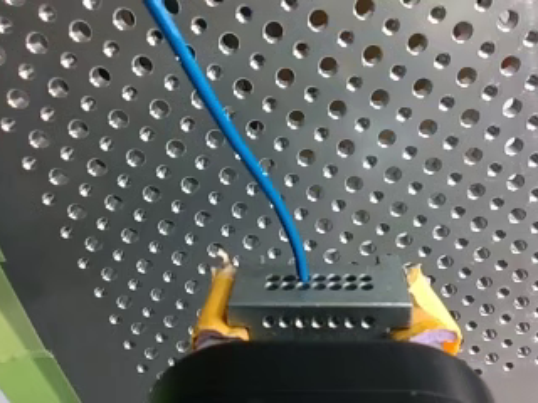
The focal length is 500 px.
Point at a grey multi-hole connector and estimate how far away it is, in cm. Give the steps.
Location: (352, 304)
Edge pixels: (228, 309), (409, 295)
Apparent span = √((409 - 228)² + (309 - 295)²) = 182 px
Actual span ≈ 4.1 cm
Distance = focal length × actual span / apparent span = 500 × 4.1 / 182 = 11.3 cm
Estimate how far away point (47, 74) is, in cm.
22.6
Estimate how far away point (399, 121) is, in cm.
24.2
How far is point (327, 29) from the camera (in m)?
0.221
